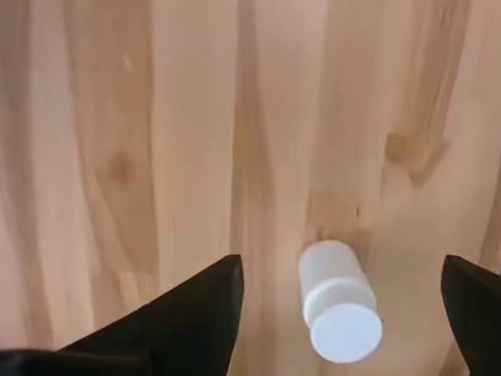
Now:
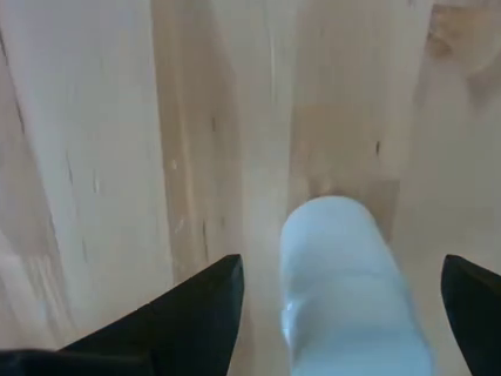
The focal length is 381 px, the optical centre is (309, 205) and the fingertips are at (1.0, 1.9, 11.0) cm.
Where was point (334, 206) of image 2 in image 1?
[331, 245]
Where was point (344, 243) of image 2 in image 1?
[339, 268]
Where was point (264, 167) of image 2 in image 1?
[289, 220]
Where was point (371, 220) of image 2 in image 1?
[354, 255]
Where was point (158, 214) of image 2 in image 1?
[224, 248]
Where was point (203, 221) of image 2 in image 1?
[251, 253]
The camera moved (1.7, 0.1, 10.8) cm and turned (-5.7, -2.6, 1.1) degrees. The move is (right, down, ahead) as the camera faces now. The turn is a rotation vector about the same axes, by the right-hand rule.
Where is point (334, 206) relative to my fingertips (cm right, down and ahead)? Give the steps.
Match in image 1: (331, 245)
Lens distortion: small, but the point shifts too little to triangulate reliably
Estimated depth ≈ 16.2 cm
Right of the camera = (x - centre x) * depth / focal length = (334 - 309) * 16.2 / 381 = 1.1 cm
Down from the camera = (y - centre y) * depth / focal length = (206 - 205) * 16.2 / 381 = 0.0 cm
Offset = (right, down, depth) - fingertips = (1.1, 0.0, 16.2) - (1.0, 1.9, 11.0) = (0.1, -1.9, 5.2) cm
Between the fingers? no
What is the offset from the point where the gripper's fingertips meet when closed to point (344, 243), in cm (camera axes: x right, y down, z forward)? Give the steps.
Match in image 1: (339, 268)
Lens distortion: small, but the point shifts too little to triangulate reliably
Estimated depth ≈ 13.0 cm
Right of the camera = (x - centre x) * depth / focal length = (344 - 309) * 13.0 / 381 = 1.2 cm
Down from the camera = (y - centre y) * depth / focal length = (243 - 205) * 13.0 / 381 = 1.3 cm
Offset = (right, down, depth) - fingertips = (1.2, 1.3, 13.0) - (1.0, 1.9, 11.0) = (0.2, -0.6, 2.0) cm
Between the fingers? no
